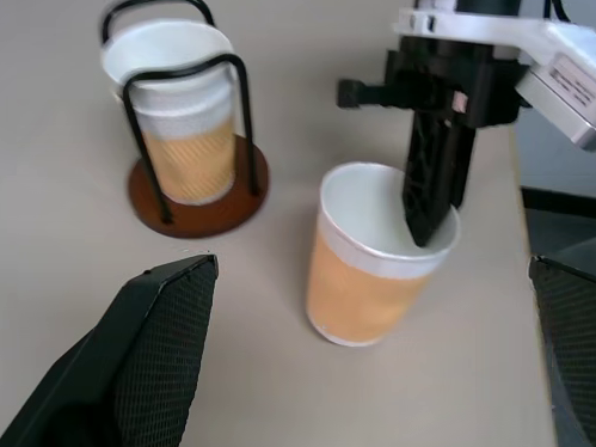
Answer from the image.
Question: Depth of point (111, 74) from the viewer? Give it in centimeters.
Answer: Point (111, 74) is at a depth of 25.4cm.

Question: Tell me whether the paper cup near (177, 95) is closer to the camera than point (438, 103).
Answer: no

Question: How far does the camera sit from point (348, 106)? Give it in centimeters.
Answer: Looking through the camera, point (348, 106) is about 21.8cm away.

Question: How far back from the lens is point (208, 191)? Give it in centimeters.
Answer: From the lens, point (208, 191) is about 32.1cm away.

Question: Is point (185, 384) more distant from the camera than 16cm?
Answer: no

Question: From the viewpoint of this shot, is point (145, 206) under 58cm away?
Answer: yes

